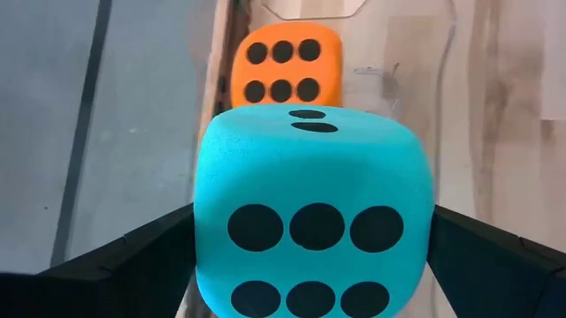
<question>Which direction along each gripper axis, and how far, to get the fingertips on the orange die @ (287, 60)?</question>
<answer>Left by 0.9 cm / up by 5.4 cm / forward by 11.6 cm.</answer>
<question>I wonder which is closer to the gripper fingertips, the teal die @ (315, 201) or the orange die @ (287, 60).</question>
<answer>The teal die.</answer>
